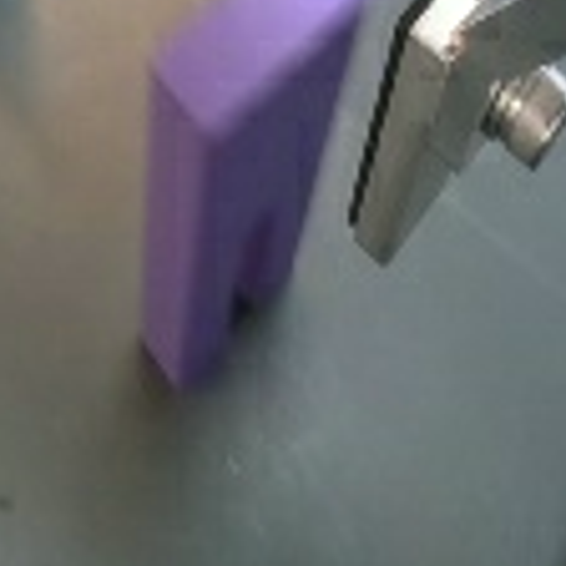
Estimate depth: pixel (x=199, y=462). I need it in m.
0.235 m.
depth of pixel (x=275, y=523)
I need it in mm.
Pixel (x=275, y=523) sits about 233 mm away.
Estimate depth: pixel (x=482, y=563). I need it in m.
0.241 m, roughly.
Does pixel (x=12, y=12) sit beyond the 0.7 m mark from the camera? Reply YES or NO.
NO
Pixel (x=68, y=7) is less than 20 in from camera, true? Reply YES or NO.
YES
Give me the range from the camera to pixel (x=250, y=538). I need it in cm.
That's 23.0 cm.
